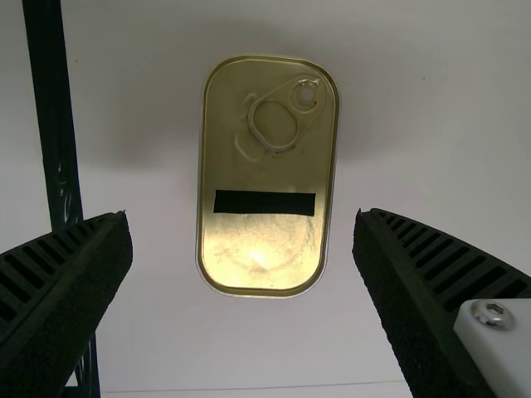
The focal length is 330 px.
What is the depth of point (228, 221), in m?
0.140
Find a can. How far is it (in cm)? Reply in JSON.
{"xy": [271, 107], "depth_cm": 13.3}
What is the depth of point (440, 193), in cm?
19.0
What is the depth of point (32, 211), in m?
0.180
